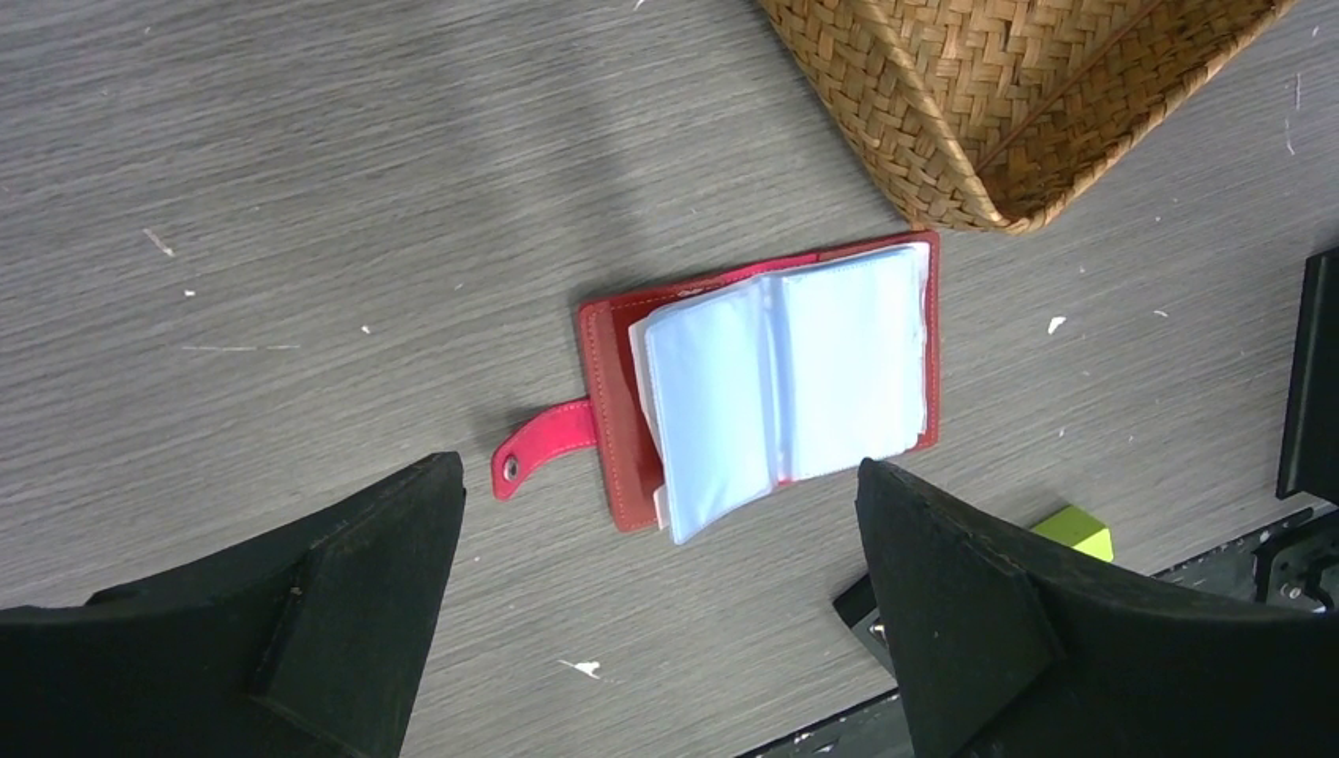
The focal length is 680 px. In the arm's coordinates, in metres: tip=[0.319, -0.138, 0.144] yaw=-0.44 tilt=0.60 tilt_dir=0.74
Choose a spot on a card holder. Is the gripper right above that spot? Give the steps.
Card holder: at (602, 419)
Going straight down, the gripper lands at: (576, 329)
Gap right in the picture ≈ 0.009 m
Gap up in the picture ≈ -0.038 m
Picture right, in the arm's axes = (cos(yaw), sin(yaw)) = (cos(-0.44), sin(-0.44)) = (0.905, -0.426)
Picture up, in the arm's axes = (-sin(yaw), cos(yaw)) = (0.426, 0.905)
Move = gap right * picture right + gap up * picture up = 0.009 * (0.905, -0.426) + (-0.038) * (0.426, 0.905) = (-0.008, -0.038) m
Goal = tip + move = (0.319, -0.138) + (-0.008, -0.038) = (0.311, -0.176) m
Distance to move = sqrt((-0.008)^2 + (-0.038)^2) = 0.039 m
Lined up (within 0.02 m)? 0.039 >= 0.02, so no
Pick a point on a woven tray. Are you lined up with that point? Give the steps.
Woven tray: at (992, 95)
Going straight down, the gripper lands at: (576, 329)
Gap right in the picture ≈ 0.173 m
Gap up in the picture ≈ 0.089 m
Picture right, in the arm's axes = (cos(yaw), sin(yaw)) = (cos(-0.44), sin(-0.44)) = (0.905, -0.426)
Picture up, in the arm's axes = (-sin(yaw), cos(yaw)) = (0.426, 0.905)
Move = gap right * picture right + gap up * picture up = 0.173 * (0.905, -0.426) + 0.089 * (0.426, 0.905) = (0.194, 0.007) m
Goal = tip + move = (0.319, -0.138) + (0.194, 0.007) = (0.513, -0.131) m
Distance to move = sqrt(0.194^2 + 0.007^2) = 0.194 m
Lined up (within 0.02 m)? 0.194 >= 0.02, so no
